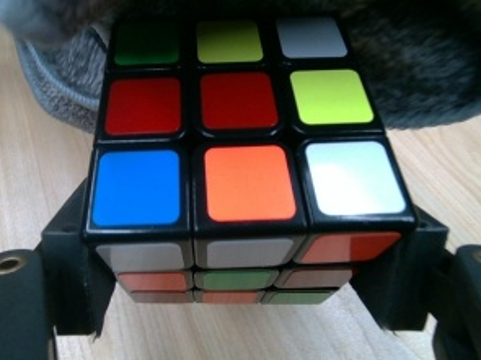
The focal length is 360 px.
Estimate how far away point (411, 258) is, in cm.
6.8
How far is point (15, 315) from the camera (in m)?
0.053
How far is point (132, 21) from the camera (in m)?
0.089
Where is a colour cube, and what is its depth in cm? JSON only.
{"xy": [247, 201], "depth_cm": 6.7}
